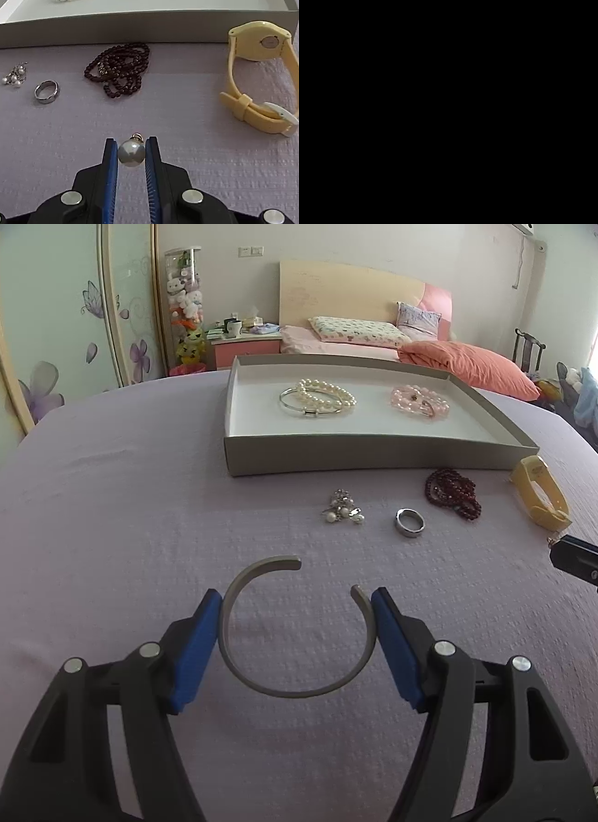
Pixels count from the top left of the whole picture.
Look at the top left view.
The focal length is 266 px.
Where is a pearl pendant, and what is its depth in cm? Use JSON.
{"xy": [131, 152], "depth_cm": 11.9}
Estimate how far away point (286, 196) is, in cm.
12.3
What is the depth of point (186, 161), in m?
0.15
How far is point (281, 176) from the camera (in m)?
0.13
